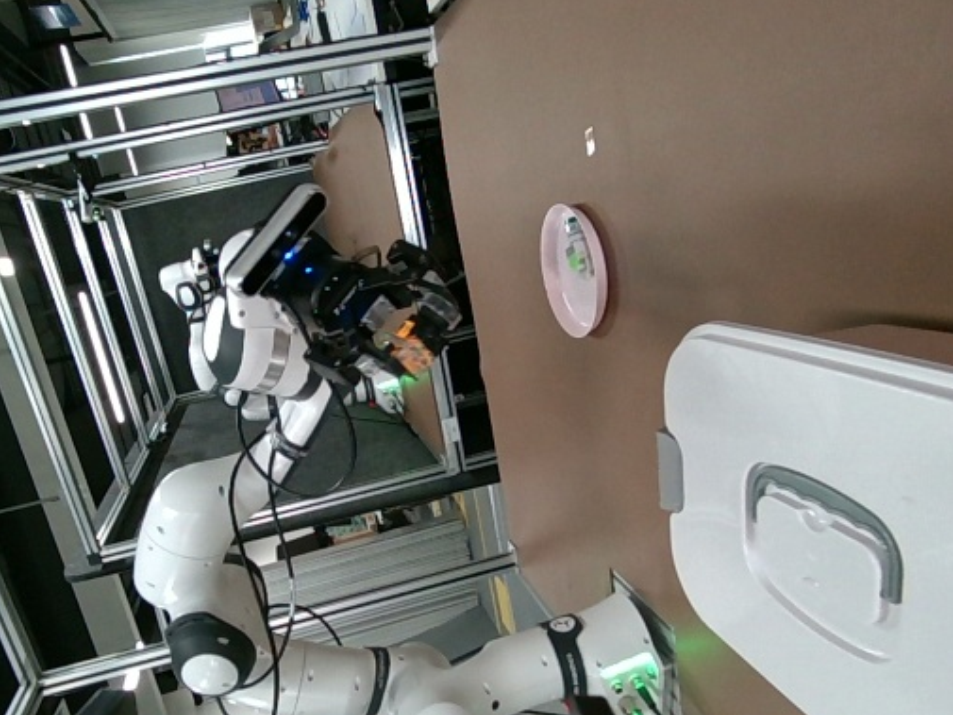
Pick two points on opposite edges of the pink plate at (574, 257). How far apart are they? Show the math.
Real size: about 18.3 cm
Edges: (574, 208), (574, 336)
Size in the image = 336 - 208 = 128 px
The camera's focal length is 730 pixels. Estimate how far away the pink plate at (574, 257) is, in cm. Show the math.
Distance from the camera = focal length * real size / size in the image = 730 * 18.3 / 128 = 104.4 cm
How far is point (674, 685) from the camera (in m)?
1.04
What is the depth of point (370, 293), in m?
0.63
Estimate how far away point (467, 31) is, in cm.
122.6
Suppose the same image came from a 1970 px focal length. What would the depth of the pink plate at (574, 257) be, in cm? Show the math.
Distance from the camera = focal length * real size / size in the image = 1970 * 18.3 / 128 = 281.6 cm
